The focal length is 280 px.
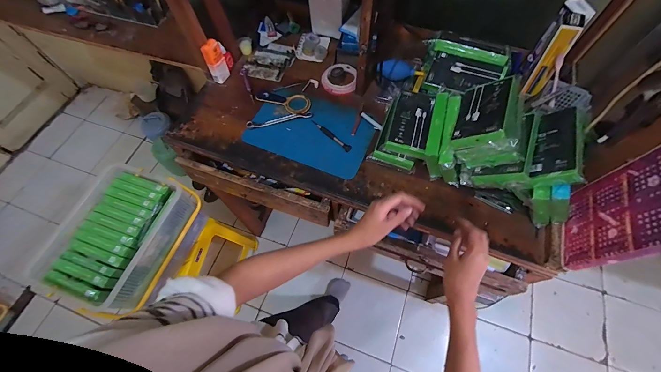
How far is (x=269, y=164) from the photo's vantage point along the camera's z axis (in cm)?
62.8

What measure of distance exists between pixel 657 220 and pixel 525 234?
19.4cm

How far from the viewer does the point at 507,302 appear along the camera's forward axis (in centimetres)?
121.4

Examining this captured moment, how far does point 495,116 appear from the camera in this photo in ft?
1.614

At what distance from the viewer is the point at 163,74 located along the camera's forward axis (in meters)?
1.254

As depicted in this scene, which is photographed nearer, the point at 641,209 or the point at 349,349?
the point at 641,209

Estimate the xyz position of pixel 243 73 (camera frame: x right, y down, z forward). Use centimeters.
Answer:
(-23.3, -30.2, 74.5)

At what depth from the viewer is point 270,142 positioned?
0.660m

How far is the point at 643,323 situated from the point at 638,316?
0.029m

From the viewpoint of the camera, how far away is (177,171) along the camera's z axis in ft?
4.486

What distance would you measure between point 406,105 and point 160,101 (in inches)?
51.79

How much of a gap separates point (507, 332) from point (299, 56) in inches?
53.18

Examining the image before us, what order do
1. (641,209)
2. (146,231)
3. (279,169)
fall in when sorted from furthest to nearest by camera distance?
(146,231), (279,169), (641,209)

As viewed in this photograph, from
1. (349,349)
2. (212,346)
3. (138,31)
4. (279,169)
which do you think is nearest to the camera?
(212,346)

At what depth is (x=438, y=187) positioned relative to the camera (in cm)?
60.3

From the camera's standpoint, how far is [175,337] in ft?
0.689

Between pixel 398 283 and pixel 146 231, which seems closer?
pixel 146 231

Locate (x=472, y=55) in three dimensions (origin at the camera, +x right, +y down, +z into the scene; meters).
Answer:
(0.318, -0.294, 0.623)

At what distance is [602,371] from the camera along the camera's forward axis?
3.625ft

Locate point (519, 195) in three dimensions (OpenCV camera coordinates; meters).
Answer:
(0.356, 0.017, 0.524)

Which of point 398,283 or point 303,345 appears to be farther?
point 398,283

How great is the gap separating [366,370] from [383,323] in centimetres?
18.2

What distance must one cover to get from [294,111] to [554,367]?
55.83 inches
